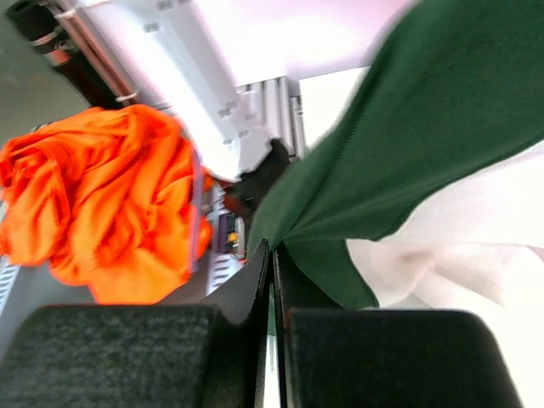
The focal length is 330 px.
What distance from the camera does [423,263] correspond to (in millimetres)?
366

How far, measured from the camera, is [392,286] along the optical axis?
364mm

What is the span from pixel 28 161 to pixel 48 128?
6.6 centimetres

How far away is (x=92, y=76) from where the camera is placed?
0.600 m

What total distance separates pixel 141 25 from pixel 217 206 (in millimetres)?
309

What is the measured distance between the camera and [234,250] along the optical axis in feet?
1.504

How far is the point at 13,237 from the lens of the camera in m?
0.464

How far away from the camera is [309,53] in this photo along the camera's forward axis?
60.3 centimetres

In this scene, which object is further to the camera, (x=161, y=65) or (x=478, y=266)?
(x=478, y=266)

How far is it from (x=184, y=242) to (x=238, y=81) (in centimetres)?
36.6

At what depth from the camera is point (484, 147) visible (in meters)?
0.149

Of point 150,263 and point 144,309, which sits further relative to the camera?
point 150,263

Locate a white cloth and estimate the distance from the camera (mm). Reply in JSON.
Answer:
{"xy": [459, 246], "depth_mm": 364}

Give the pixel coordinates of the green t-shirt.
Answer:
(408, 144)

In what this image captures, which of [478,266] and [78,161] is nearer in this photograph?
[478,266]

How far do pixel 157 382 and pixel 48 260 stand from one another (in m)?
0.571

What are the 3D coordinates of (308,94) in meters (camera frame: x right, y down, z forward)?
(0.060, -0.204, 0.605)

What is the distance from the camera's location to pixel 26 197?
45.0 centimetres

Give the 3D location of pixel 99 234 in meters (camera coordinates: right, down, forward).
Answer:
(-0.221, 0.035, 0.413)
